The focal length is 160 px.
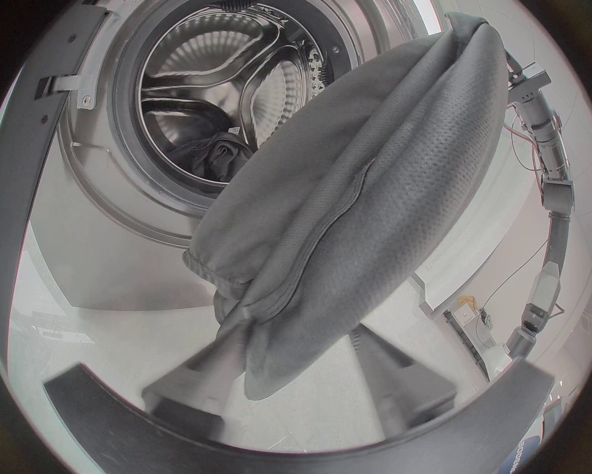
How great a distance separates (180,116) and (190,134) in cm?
5.6

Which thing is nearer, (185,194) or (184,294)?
(185,194)

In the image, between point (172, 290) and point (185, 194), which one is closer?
point (185, 194)

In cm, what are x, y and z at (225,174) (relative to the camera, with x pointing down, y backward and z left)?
(-11.6, -27.0, 13.0)

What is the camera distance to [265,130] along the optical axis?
42.5cm

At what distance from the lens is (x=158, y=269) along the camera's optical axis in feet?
0.702

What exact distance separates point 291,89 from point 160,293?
59.6 centimetres

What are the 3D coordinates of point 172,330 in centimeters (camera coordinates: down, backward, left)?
(20.9, -27.1, 27.6)

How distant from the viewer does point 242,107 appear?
1.092 feet

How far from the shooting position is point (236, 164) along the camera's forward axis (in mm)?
271

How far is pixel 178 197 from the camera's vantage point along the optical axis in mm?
174

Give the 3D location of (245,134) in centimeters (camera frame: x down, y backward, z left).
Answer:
(-29.4, -40.1, 14.2)

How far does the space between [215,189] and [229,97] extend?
266 mm

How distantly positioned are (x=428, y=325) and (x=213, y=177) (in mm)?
1728

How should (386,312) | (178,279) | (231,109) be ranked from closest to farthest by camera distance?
(178,279), (231,109), (386,312)

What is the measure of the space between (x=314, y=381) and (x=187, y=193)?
51.3 cm

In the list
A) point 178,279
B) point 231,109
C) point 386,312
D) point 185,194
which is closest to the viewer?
point 185,194

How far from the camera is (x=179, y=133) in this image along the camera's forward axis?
309mm

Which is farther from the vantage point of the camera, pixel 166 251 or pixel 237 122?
pixel 237 122

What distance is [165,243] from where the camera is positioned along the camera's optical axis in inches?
7.64

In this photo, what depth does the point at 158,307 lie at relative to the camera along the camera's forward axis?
0.895 feet

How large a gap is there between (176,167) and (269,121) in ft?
1.083

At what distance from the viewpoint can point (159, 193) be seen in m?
0.156
